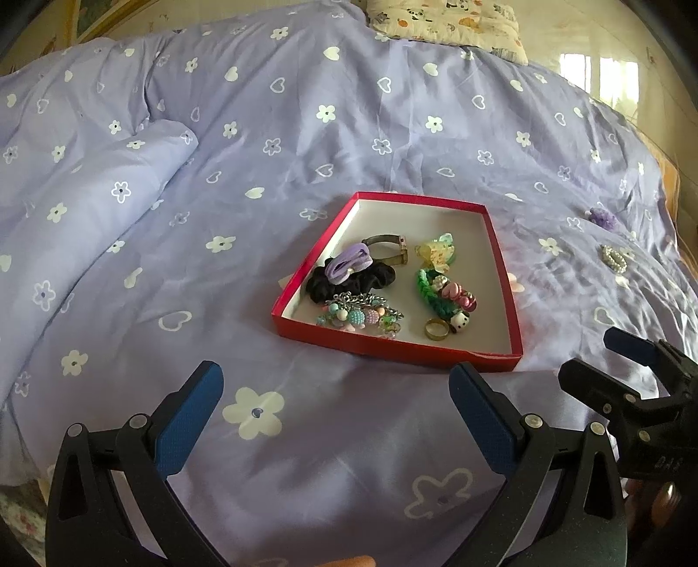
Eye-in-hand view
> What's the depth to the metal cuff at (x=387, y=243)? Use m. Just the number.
0.346
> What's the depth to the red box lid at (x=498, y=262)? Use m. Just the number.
0.271
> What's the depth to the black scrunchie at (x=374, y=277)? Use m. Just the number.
0.266
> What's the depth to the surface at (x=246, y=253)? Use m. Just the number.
0.335
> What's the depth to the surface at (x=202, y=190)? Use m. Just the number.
0.486
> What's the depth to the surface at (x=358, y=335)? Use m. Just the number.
0.202
